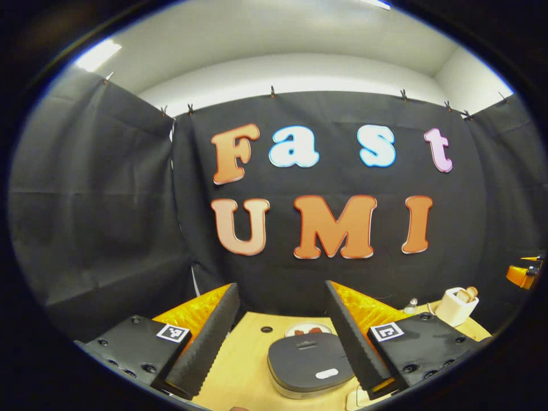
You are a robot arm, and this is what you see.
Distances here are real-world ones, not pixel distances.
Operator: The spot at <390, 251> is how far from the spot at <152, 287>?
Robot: 1.140 m
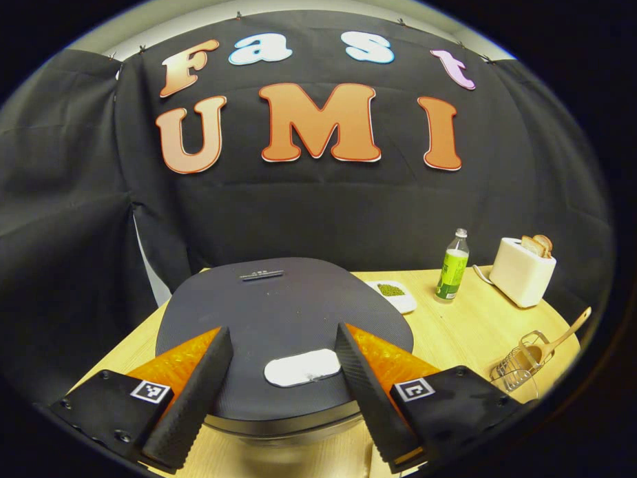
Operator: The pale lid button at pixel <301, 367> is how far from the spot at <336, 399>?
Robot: 0.036 m
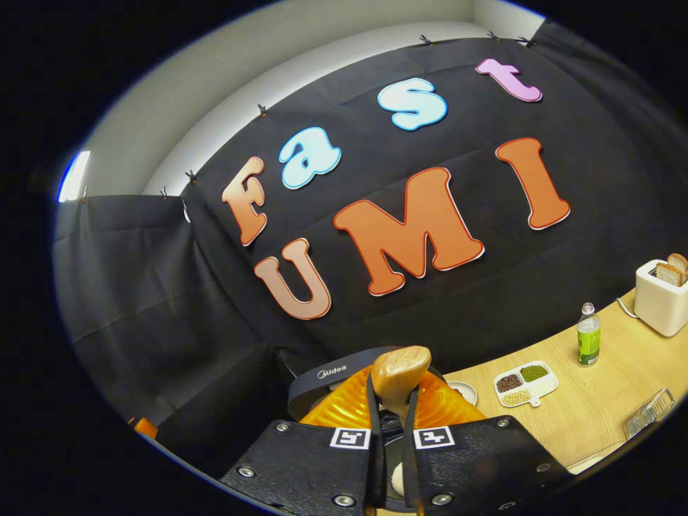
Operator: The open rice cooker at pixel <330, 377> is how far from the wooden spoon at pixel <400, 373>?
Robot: 0.150 m
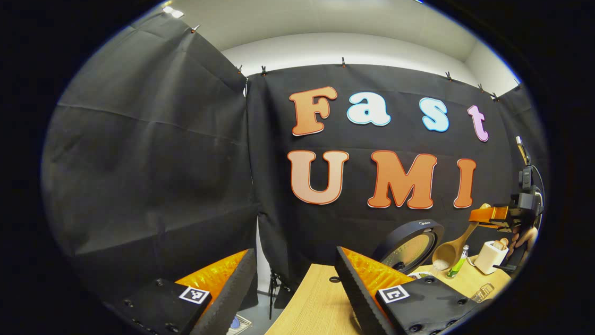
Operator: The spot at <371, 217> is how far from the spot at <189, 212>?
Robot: 0.827 m
